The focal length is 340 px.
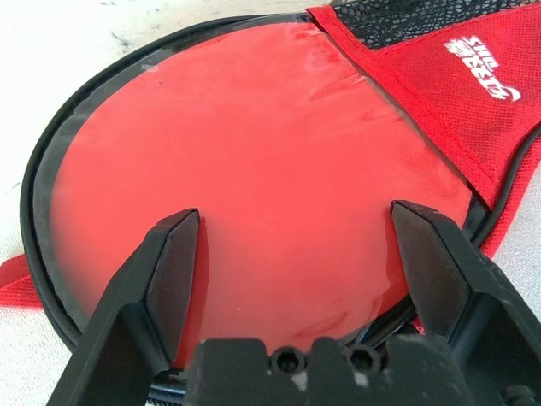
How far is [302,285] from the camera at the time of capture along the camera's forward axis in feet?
0.371

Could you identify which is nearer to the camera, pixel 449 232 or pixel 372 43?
pixel 449 232

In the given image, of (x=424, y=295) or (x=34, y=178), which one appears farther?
(x=34, y=178)

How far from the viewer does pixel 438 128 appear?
131 millimetres

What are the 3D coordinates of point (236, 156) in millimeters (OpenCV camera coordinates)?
(-14, -19, 136)

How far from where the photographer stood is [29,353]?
0.117 metres

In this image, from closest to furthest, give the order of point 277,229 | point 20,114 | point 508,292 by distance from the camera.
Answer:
point 508,292, point 277,229, point 20,114

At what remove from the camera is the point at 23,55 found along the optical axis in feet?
0.629

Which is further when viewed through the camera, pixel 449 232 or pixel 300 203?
pixel 300 203

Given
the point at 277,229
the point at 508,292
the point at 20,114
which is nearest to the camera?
the point at 508,292

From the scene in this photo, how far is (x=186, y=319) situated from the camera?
11.0 cm

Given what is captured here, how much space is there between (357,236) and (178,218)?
0.061 meters

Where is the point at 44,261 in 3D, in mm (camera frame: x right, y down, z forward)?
(-83, 21, 123)

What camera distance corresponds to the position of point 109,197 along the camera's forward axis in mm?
133

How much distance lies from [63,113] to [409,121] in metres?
0.153

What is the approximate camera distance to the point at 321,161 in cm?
13.2

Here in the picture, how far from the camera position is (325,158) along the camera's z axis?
13.2 cm

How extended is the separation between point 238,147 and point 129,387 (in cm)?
9.2

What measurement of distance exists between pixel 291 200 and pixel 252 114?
45 millimetres

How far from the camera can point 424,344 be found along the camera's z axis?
0.199ft

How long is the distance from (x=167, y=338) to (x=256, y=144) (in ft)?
0.267

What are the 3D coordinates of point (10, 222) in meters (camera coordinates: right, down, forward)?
(-0.112, 0.008, 0.144)

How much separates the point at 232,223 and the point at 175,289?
0.118ft
